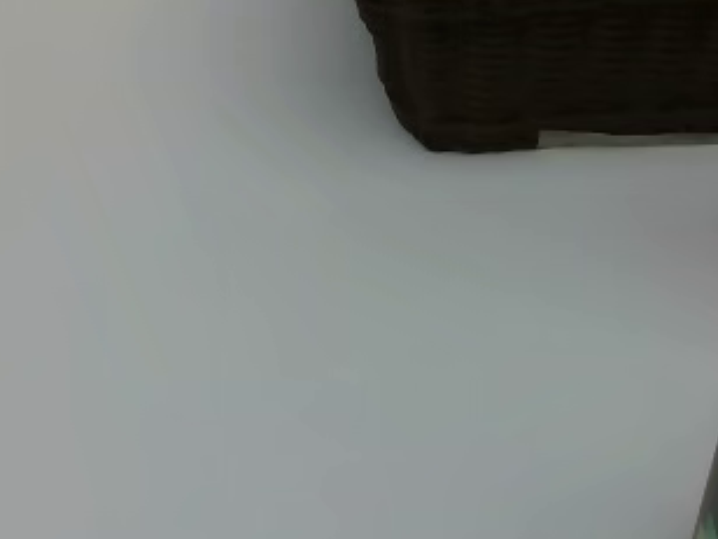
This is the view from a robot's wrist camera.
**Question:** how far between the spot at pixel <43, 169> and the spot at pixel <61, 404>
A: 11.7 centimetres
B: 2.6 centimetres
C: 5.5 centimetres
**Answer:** A

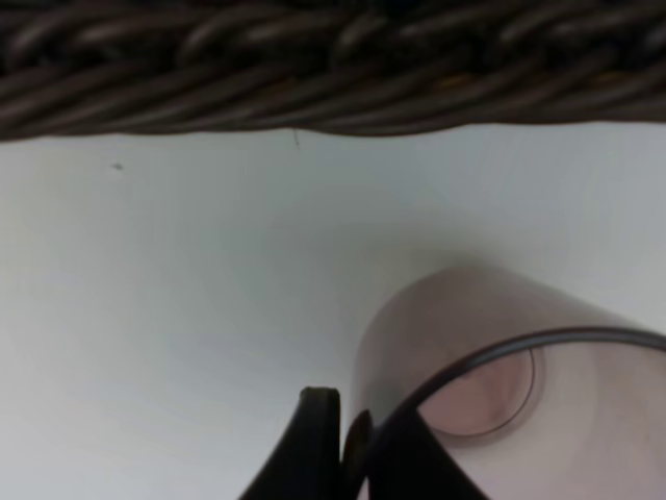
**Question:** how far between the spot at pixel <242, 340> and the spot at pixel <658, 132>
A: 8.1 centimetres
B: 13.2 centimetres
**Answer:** B

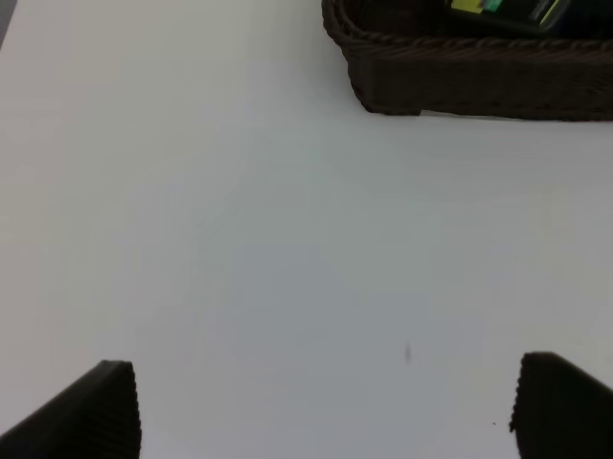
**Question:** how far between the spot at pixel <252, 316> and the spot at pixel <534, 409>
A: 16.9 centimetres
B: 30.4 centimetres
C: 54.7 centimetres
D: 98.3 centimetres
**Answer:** B

